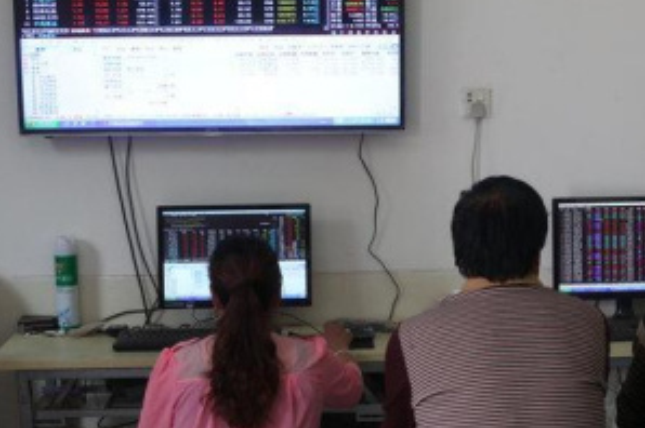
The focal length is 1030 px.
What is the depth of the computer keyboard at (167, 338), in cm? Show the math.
Endpoints: (115, 335), (210, 333)
Actual span ≈ 26.7 cm
Span in pixels = √((210 - 115)² + (335 - 333)²) = 95 px
Distance from the camera = focal length × actual span / span in pixels = 1030 × 26.7 / 95 = 289.5 cm
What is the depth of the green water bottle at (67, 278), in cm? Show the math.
Endpoints: (65, 237), (69, 331)
Actual span ≈ 28.9 cm
Span in pixels = √((69 - 65)² + (331 - 237)²) = 94 px
Distance from the camera = focal length × actual span / span in pixels = 1030 × 28.9 / 94 = 316.7 cm
